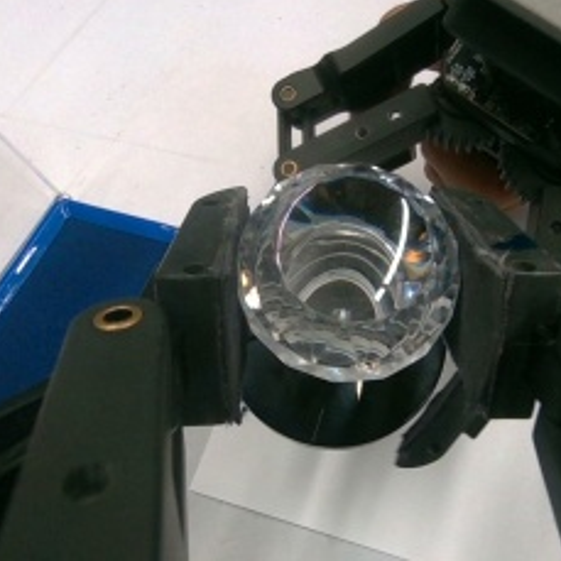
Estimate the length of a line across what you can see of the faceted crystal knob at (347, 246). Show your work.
Actual span ~ 4.0 cm
Endpoints: (347, 165), (347, 380)
Span in pixels = 380 - 165 = 215 px
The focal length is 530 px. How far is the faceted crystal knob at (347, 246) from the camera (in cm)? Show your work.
Distance from the camera = focal length * actual span / span in pixels = 530 * 4.0 / 215 = 9.9 cm
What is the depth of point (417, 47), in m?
0.153
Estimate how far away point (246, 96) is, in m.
0.311
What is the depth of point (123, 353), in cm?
7.0
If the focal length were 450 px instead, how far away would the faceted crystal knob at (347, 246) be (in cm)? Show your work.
Distance from the camera = focal length * actual span / span in pixels = 450 * 4.0 / 215 = 8.4 cm
